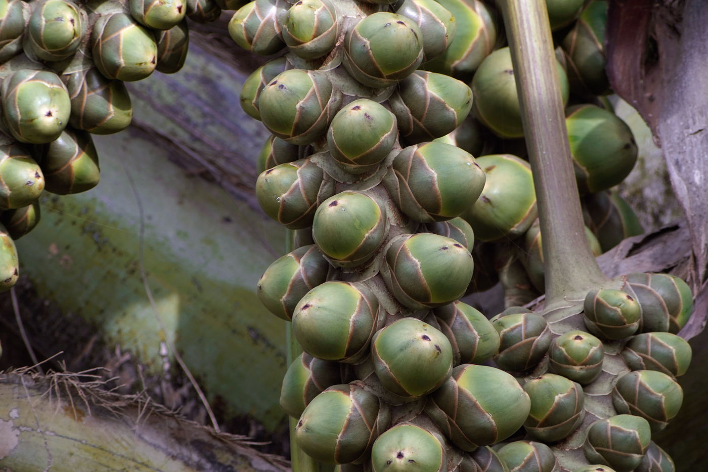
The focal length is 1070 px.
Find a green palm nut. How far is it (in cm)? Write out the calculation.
Location: (479, 406)
Endpoints: (425, 410), (529, 402)
Size in the image = √((529 − 425)² + (410 − 402)²) = 104 px
True size ≈ 5.6 cm
Depth = focal length × true size ÷ size in the image = 1070 × 5.6 ÷ 104 = 57.6 cm
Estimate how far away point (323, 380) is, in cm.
60.1
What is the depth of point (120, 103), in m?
0.706
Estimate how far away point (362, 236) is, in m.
0.574
